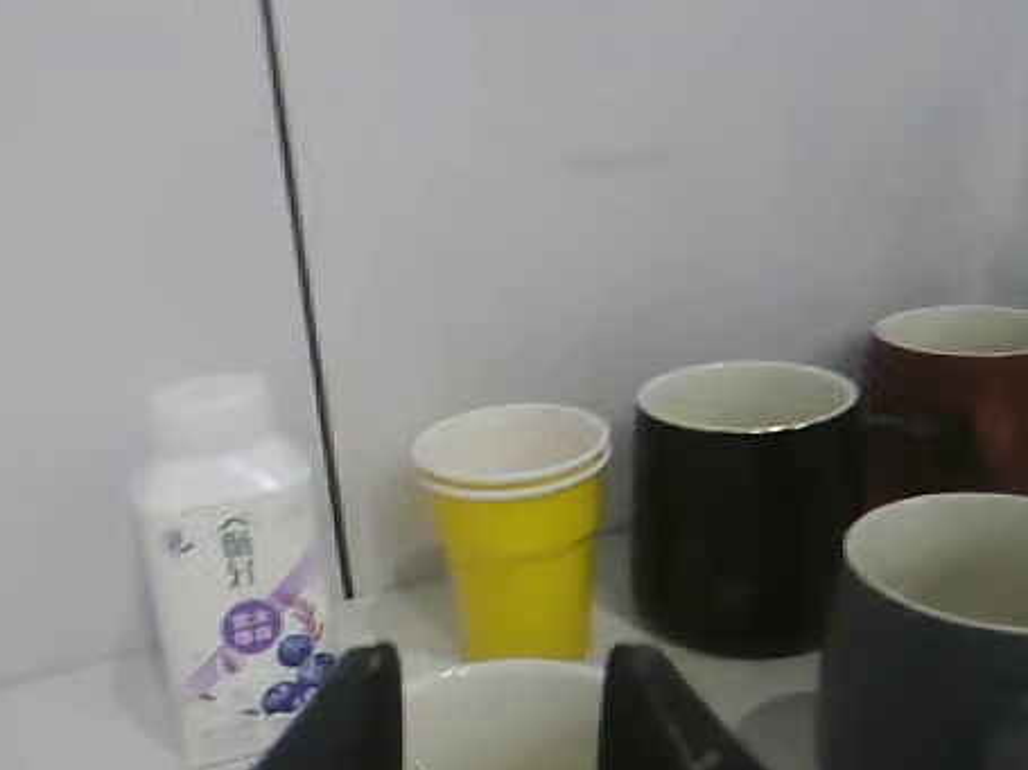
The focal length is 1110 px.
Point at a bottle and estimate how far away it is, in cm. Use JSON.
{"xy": [227, 495], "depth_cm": 35.5}
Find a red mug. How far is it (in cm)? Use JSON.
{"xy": [974, 394], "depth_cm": 45.0}
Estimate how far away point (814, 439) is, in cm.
39.0
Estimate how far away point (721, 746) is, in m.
0.094
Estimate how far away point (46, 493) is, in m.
0.430
